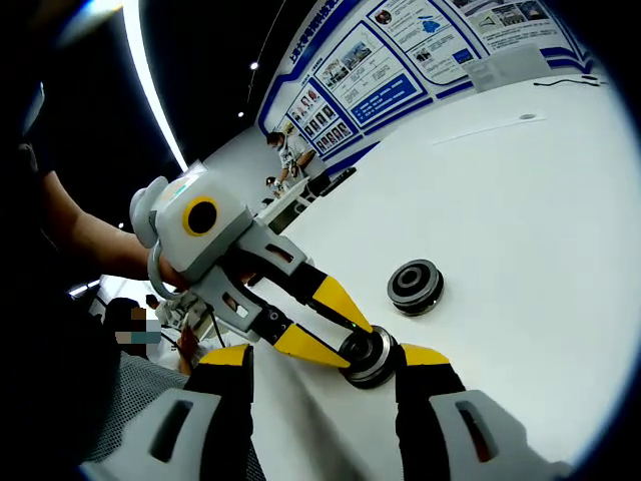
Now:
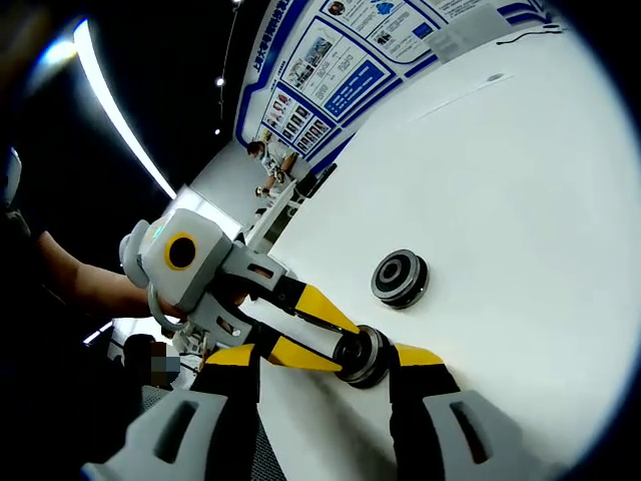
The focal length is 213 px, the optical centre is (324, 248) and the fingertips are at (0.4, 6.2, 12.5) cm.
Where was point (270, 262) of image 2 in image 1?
[291, 245]
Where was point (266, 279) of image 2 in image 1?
[285, 262]
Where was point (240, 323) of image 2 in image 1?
[249, 303]
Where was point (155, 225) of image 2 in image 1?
[177, 184]
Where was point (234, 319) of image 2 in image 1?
[243, 297]
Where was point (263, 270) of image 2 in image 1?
[282, 252]
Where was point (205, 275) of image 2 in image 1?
[220, 246]
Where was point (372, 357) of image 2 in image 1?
[382, 358]
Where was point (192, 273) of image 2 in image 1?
[207, 241]
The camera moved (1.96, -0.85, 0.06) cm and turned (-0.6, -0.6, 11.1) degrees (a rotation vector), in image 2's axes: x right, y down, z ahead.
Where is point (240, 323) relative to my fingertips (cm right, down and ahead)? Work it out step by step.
Match in image 1: (249, 303)
Lens distortion: too large to triangulate
Estimated depth ≈ 13.8 cm
Right of the camera ≈ -6.0 cm
Down from the camera ≈ 5.4 cm
From the fingertips = (right, down, depth) - fingertips = (-6.0, 5.4, 13.8) - (0.4, 6.2, 12.5) = (-6.4, -0.8, 1.3) cm
If I closed now, would that point be between the fingertips? no
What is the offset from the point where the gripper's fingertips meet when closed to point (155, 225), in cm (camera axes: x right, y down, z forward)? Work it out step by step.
Match in image 1: (177, 184)
Lens distortion: too large to triangulate
Estimated depth ≈ 13.1 cm
Right of the camera ≈ -13.6 cm
Down from the camera ≈ -1.8 cm
From the fingertips = (right, down, depth) - fingertips = (-13.6, -1.8, 13.1) - (0.4, 6.2, 12.5) = (-14.0, -8.0, 0.6) cm
If I closed now, would that point be between the fingertips? no
